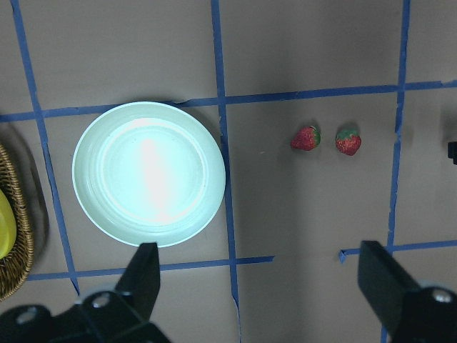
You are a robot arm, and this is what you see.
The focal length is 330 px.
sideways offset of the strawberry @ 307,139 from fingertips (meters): right: 0.08
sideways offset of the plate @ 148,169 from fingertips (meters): left: 0.13
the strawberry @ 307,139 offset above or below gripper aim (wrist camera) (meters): up: 0.02
